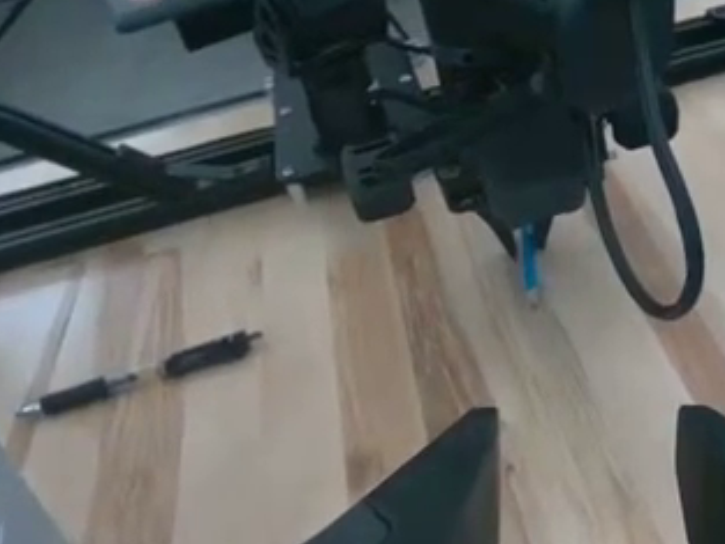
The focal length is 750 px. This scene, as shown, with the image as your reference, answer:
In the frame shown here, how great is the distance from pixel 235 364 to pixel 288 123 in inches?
9.62

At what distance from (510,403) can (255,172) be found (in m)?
0.306

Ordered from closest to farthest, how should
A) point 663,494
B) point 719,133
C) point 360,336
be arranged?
point 663,494
point 360,336
point 719,133

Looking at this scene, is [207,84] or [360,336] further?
[207,84]

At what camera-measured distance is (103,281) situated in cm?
58.2

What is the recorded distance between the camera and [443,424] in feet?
1.257

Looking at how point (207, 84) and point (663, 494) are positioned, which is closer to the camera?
point (663, 494)

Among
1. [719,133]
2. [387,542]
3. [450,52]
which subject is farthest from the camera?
[719,133]

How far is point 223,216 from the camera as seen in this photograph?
60.7cm

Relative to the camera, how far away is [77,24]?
4.174m

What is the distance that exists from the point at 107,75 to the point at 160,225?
10.115 ft

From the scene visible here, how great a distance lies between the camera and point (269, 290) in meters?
0.516

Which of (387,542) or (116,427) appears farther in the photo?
(116,427)

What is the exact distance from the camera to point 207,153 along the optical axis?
0.659 m

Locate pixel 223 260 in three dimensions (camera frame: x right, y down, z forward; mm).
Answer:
(-94, -7, 561)

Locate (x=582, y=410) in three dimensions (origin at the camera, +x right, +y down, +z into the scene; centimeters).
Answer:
(11.0, 7.0, 36.2)

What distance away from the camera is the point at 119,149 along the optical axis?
1.928 feet

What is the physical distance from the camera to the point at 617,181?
1.656 ft

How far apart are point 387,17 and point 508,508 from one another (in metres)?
0.365

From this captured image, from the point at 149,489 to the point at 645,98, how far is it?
1.020ft

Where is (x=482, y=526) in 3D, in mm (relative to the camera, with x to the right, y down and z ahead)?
(13, 29, 82)

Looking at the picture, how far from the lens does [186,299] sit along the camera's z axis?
0.535 meters

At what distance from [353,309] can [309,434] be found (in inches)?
3.77
